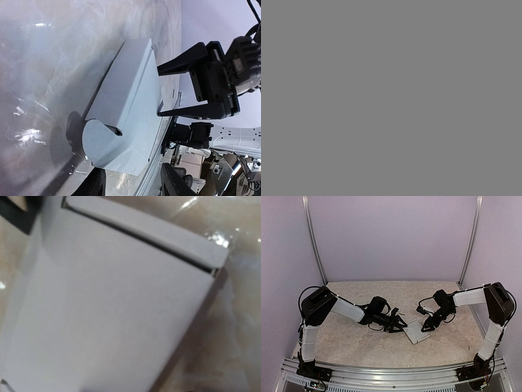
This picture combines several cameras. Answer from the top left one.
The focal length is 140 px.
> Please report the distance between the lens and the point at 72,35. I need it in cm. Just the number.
7.3
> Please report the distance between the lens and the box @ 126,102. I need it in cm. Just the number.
9.0
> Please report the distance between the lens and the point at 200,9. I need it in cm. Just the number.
40.9
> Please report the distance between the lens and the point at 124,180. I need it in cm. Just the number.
19.2
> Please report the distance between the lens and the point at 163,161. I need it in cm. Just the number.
50.2
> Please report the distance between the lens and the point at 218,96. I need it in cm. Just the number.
15.6
